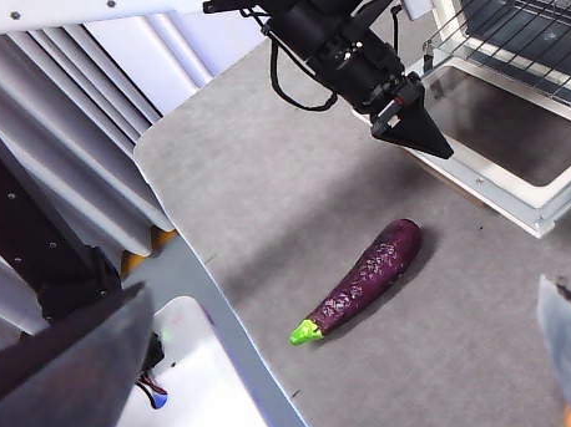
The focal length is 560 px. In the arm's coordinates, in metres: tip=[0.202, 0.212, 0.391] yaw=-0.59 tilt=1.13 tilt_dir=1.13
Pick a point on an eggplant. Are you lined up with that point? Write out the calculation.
Eggplant: pixel (387, 258)
Going straight down, the gripper lands: below the image
Gap right in the image ≈ -0.067 m
Gap up in the image ≈ 0.251 m
Image right, in the arm's axes = (cos(yaw), sin(yaw)) = (cos(-0.59), sin(-0.59)) = (0.831, -0.556)
Image up, in the arm's axes = (-sin(yaw), cos(yaw)) = (0.556, 0.831)
Move = gap right * image right + gap up * image up = -0.067 * (0.831, -0.556) + 0.251 * (0.556, 0.831) = (0.084, 0.246) m
Target = tip + move = (0.202, 0.212) + (0.084, 0.246) = (0.286, 0.458) m
Distance to move = sqrt(0.084^2 + 0.246^2) = 0.260 m
Lined up (within 0.02 m)? 0.260 >= 0.02, so no
